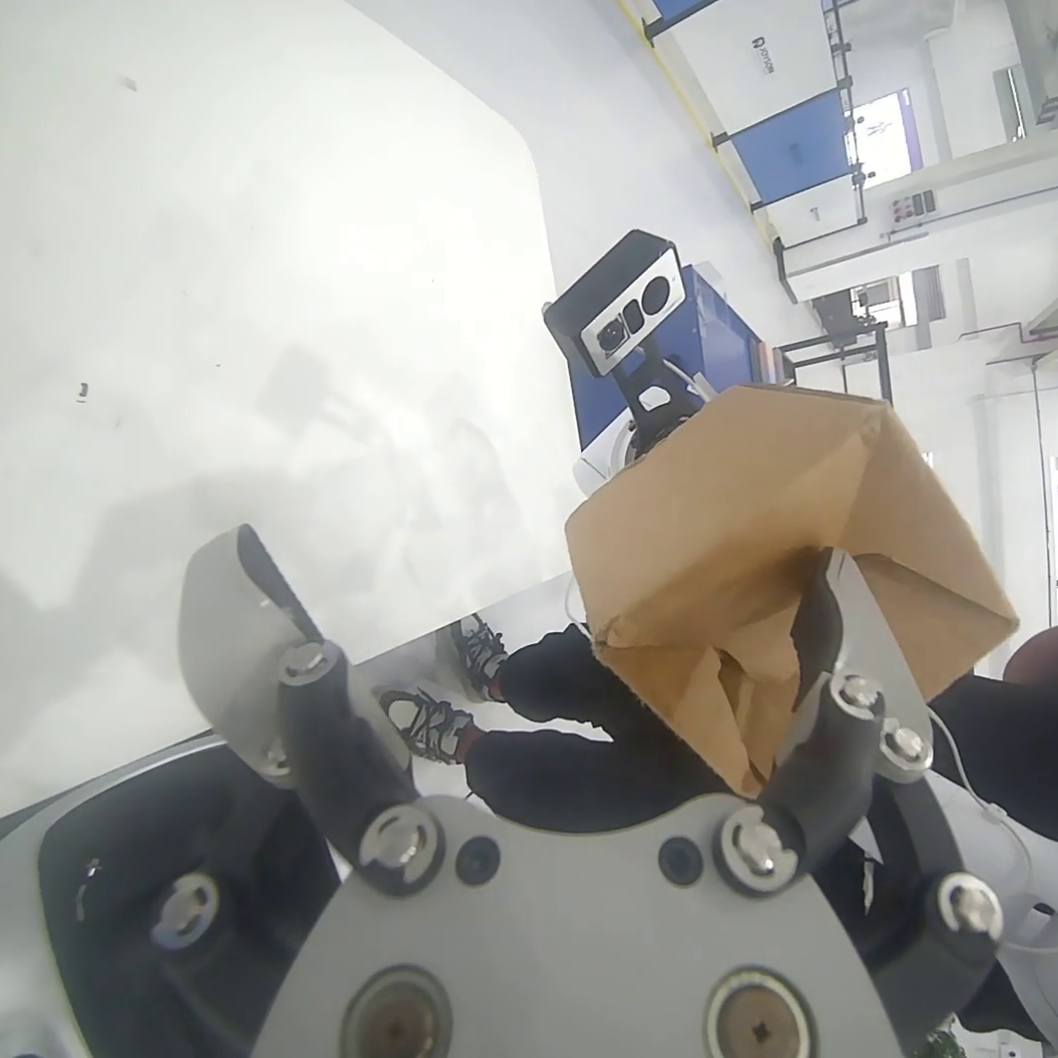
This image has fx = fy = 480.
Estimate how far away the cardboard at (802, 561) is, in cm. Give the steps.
Real size ≈ 9.8 cm
Edges: (622, 677), (935, 476)
Size in the image = √((935 - 622)² + (677 - 476)²) = 372 px
Distance = focal length · real size / size in the image = 480 · 9.8 / 372 = 12.6 cm
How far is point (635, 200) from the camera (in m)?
2.624
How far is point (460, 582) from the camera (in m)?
0.479
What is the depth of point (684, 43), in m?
3.083
